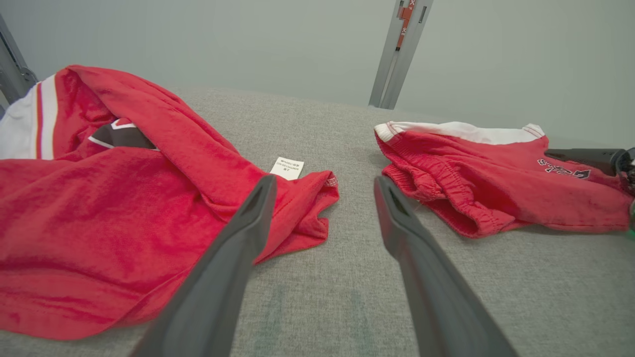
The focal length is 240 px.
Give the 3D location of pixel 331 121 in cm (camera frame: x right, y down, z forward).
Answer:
(1.9, -7.7, 32.4)

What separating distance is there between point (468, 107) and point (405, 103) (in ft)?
0.629

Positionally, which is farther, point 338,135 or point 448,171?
point 338,135

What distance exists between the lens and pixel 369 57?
0.621m

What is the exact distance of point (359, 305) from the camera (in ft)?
0.510

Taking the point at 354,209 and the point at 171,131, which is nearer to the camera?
the point at 171,131

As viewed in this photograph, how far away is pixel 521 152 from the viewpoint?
295 mm

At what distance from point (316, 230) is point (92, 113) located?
0.196 meters

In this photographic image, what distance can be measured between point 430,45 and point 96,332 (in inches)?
29.33

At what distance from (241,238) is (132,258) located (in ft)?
0.388

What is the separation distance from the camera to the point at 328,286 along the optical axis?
0.526 feet

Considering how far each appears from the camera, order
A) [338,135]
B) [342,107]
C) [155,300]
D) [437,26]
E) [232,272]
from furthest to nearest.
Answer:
[437,26] > [342,107] > [338,135] > [155,300] > [232,272]

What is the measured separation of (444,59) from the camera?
0.614 m

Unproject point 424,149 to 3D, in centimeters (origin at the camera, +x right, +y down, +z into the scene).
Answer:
(10.1, -2.8, 22.8)

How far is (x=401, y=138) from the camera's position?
0.746 feet

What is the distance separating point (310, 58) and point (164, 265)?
60.4 cm

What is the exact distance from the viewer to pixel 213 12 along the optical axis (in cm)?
54.9

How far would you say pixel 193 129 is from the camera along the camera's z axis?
0.189 metres

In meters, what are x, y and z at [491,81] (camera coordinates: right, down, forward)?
(0.479, -0.267, 0.647)

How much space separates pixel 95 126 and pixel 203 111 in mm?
139

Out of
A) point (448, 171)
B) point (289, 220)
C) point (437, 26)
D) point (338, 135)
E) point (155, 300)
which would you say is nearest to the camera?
point (155, 300)

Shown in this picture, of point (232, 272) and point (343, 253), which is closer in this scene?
point (232, 272)

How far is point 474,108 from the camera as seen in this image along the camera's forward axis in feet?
2.302
